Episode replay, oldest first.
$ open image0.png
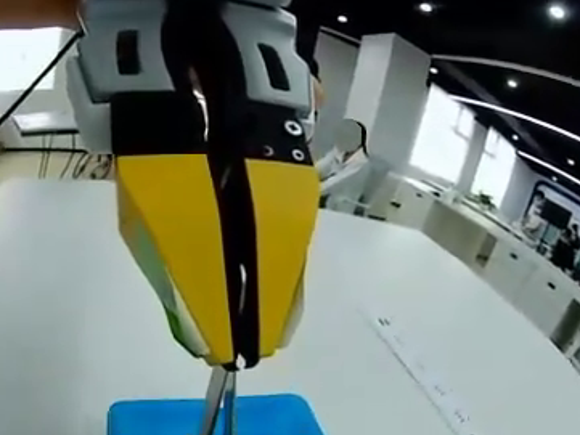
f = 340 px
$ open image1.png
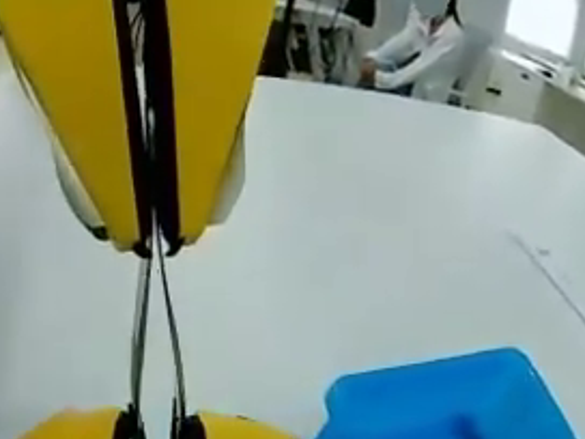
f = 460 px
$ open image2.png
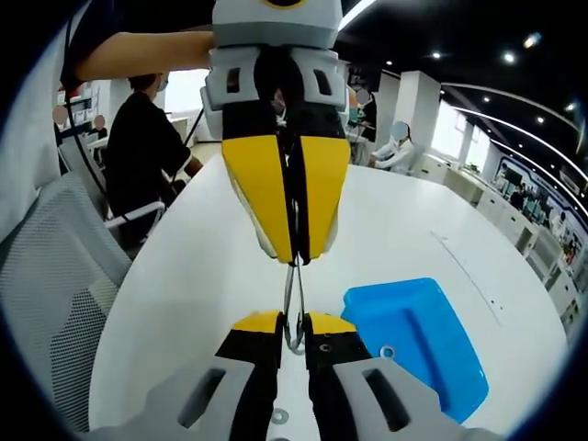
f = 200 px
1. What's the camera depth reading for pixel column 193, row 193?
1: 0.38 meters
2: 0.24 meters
1: 0.38 meters
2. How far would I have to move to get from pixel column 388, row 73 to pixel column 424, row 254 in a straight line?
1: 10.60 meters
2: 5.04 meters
2: 5.04 meters
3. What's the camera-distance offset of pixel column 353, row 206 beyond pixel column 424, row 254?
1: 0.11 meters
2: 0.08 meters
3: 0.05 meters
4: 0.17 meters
1: 0.11 meters
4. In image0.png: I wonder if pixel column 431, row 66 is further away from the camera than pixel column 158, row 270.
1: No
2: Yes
2: Yes
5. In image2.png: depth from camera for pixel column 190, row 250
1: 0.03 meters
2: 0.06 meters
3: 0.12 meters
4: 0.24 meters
4: 0.24 meters
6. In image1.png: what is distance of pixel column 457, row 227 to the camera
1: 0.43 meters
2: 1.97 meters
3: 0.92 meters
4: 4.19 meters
1: 0.43 meters
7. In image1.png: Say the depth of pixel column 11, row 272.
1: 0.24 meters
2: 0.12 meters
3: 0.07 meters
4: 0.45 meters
1: 0.24 meters
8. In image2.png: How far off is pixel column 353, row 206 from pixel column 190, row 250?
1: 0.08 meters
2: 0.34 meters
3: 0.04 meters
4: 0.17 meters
2: 0.34 meters
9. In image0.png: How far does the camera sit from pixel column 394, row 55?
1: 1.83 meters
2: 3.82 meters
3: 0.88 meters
2: 3.82 meters
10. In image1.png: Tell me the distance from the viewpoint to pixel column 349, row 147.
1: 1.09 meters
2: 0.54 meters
2: 0.54 meters
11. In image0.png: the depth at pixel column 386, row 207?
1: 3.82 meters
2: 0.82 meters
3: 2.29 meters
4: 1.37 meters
1: 3.82 meters
